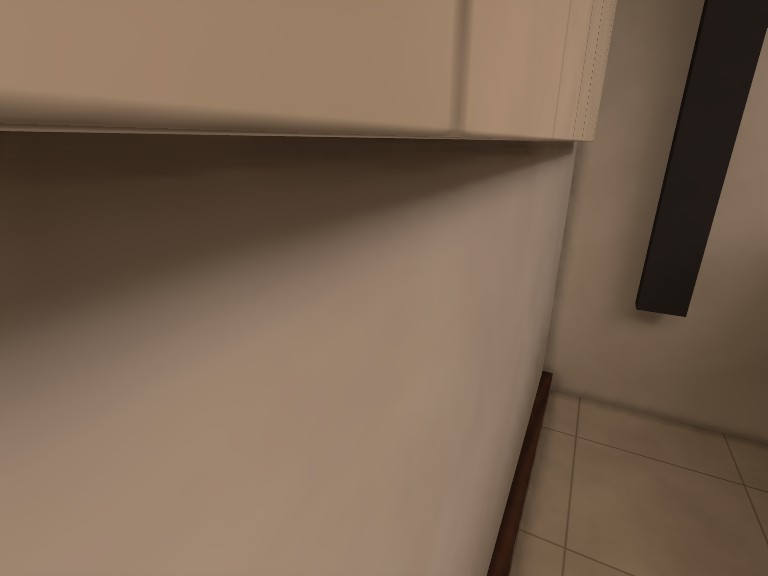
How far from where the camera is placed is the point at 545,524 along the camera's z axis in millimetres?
1051

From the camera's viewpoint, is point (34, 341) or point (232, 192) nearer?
point (34, 341)

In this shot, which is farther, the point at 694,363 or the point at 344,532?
the point at 694,363

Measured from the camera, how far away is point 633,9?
1148 mm

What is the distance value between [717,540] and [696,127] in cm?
106.8

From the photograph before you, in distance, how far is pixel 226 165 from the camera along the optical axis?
96 mm

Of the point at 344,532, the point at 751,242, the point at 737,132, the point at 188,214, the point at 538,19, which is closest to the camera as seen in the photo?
the point at 188,214

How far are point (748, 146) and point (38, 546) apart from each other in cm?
158.2

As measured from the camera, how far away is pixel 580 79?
355 millimetres

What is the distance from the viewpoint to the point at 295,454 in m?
0.141

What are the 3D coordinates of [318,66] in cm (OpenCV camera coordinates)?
(-0.7, -2.3, 4.2)

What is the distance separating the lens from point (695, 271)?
3.791 ft

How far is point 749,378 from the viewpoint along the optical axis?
129.2 centimetres

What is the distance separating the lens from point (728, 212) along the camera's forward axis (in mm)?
1189

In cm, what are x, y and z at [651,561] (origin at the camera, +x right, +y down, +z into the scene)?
(64.4, 65.8, 95.7)

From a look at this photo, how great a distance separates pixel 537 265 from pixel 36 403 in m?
0.804

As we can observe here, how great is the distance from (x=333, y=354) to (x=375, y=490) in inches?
4.08

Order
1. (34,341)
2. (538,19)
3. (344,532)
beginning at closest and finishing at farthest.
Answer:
(34,341) → (538,19) → (344,532)

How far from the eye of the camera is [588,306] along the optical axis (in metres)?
1.454

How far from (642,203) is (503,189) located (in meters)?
1.161

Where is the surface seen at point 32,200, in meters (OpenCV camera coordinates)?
(-0.057, -0.014, 0.064)

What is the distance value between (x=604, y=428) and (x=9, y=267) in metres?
1.656
